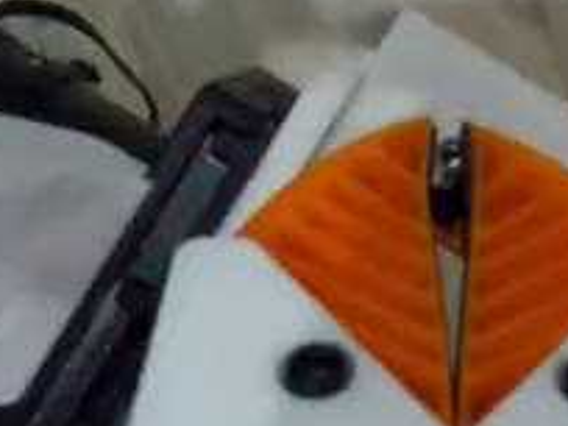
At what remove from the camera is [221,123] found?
21.8 centimetres

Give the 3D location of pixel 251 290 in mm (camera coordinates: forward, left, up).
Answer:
(159, 4, -12)

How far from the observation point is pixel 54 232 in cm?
21.6

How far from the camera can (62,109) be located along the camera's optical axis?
248mm

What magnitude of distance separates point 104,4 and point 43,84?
0.180 metres

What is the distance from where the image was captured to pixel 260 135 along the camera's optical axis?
0.718 ft

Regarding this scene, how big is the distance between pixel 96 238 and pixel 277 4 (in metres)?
0.204

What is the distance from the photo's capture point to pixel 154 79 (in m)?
0.421

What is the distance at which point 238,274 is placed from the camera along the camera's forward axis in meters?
0.163

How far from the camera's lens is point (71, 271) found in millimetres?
223

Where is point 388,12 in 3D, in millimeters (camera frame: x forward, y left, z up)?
(396, -41, 79)

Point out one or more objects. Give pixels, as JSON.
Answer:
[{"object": "small dark screw", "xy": [446, 176]}]

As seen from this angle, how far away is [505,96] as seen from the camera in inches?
8.56
